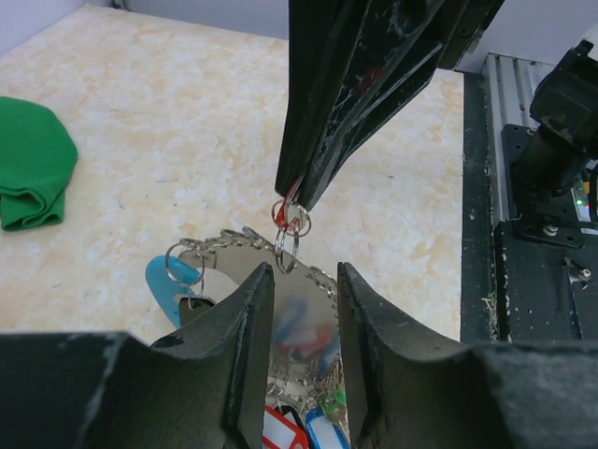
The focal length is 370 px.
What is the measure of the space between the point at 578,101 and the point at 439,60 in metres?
0.277

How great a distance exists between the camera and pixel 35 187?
355mm

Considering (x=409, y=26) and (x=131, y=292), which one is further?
(x=131, y=292)

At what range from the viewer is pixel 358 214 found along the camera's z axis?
0.398 meters

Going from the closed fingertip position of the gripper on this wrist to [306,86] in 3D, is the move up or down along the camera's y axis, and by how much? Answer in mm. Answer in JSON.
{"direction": "up", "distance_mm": 63}

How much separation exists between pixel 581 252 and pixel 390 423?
1.358ft

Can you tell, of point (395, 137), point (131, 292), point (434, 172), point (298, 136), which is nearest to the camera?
point (298, 136)

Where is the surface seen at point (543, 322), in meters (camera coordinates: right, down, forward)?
(0.216, 0.088, 0.326)

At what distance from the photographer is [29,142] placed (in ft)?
1.320

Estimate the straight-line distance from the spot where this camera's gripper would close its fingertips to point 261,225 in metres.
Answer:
0.237

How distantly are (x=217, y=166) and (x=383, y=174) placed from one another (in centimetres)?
19.8

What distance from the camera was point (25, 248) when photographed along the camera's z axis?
0.350m

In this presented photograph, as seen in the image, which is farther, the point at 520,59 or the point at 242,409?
the point at 520,59

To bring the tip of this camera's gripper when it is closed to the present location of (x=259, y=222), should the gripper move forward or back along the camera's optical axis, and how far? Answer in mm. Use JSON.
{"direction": "forward", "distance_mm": 235}

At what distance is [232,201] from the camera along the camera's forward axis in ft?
1.312

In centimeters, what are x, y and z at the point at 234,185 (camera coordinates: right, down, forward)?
(-7.8, -4.5, 41.4)

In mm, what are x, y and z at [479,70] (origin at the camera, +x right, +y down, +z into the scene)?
(312, -273, 640)

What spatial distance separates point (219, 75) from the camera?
1.818 ft

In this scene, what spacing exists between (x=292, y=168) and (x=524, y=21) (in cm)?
65.0

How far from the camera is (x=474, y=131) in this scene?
51.9cm

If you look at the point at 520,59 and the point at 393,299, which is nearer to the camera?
the point at 393,299

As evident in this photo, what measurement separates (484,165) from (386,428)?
0.485 meters

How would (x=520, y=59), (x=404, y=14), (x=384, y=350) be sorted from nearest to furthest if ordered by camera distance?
(x=384, y=350) < (x=404, y=14) < (x=520, y=59)

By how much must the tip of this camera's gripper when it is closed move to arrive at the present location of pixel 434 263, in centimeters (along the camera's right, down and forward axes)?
(13.0, 1.9, 21.5)

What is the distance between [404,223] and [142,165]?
307 mm

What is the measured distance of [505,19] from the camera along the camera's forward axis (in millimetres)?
585

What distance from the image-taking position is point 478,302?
354 millimetres
